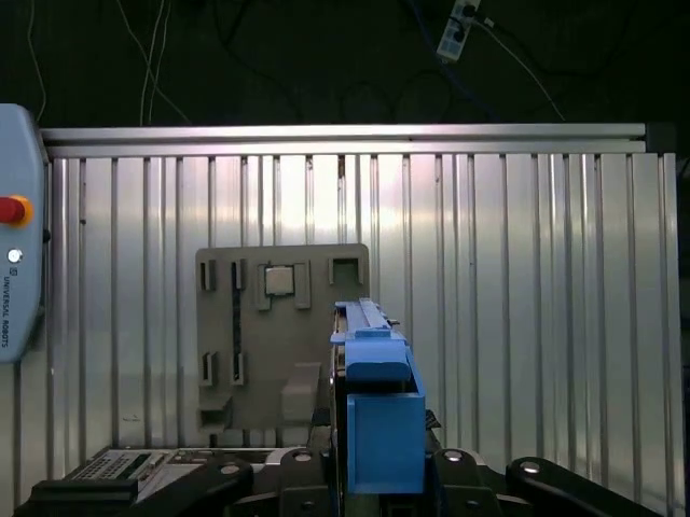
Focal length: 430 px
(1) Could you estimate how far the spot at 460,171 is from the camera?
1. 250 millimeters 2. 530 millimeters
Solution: 2
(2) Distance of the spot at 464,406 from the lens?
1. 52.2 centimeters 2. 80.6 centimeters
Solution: 1
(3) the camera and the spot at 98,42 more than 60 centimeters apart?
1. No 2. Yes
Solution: 2
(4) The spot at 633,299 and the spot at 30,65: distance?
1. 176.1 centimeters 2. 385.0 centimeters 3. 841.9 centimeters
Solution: 1
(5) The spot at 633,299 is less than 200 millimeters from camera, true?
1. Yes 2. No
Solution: 2
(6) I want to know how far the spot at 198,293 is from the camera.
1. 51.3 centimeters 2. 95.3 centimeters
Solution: 1
